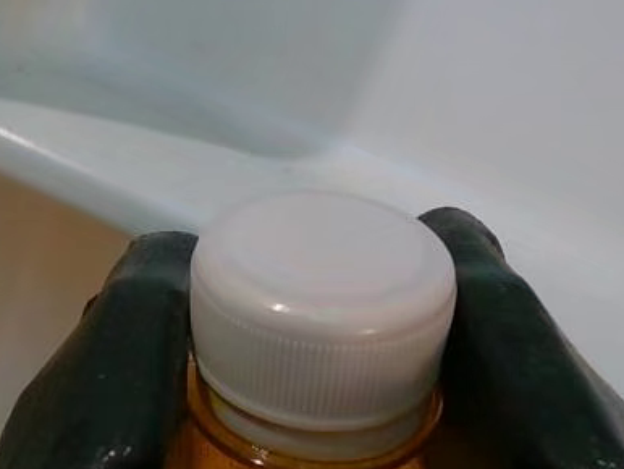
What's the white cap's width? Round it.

0.03 m.

